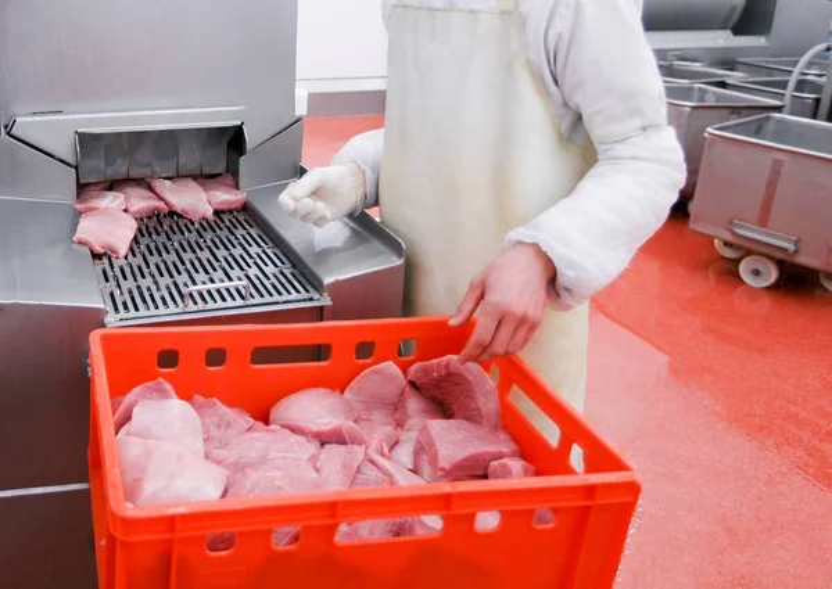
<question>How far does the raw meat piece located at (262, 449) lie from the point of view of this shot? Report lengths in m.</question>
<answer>1.5 meters</answer>
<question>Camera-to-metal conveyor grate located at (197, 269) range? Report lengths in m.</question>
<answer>1.8 meters</answer>
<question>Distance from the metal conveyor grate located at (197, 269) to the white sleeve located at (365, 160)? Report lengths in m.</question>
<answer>0.3 meters</answer>
